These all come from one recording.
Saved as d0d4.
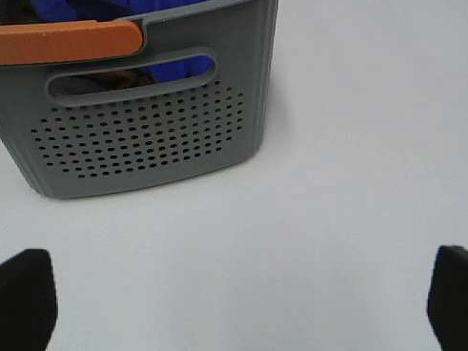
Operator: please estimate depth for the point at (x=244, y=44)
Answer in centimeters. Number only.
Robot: 34.7
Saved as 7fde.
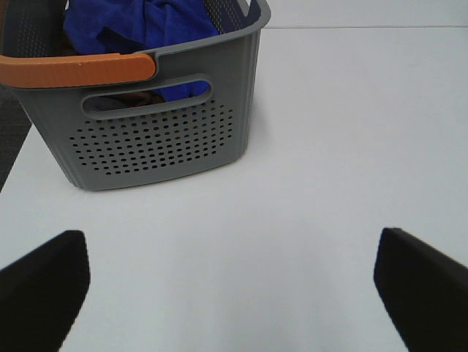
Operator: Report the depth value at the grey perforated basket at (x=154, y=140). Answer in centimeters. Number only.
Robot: 38.6
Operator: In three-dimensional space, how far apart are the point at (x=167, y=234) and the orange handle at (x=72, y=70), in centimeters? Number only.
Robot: 19.9
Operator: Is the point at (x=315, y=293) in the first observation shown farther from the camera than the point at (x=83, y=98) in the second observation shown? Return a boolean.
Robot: true
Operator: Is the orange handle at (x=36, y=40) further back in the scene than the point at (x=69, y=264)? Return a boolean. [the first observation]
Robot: false
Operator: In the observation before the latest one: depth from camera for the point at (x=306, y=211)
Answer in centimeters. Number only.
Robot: 43.4
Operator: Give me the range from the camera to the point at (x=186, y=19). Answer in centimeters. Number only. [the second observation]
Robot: 55.7
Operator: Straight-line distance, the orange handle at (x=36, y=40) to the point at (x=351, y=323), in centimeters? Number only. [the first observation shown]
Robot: 30.0
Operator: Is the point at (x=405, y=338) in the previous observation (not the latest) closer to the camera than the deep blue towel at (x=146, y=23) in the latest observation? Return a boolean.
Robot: true
